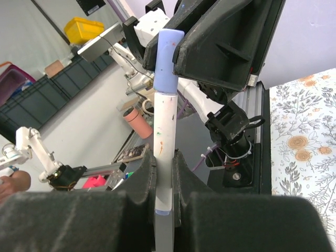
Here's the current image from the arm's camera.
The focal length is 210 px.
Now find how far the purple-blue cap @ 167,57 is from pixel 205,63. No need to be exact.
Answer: 3 cm.
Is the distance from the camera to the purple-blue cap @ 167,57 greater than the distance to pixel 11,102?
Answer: No.
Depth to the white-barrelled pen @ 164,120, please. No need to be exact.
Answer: 11 cm.
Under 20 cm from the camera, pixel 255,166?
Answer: No.
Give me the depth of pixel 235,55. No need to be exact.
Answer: 14 cm.
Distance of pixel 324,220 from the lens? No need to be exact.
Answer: 32 cm.
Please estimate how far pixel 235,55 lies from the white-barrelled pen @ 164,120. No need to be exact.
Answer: 7 cm.
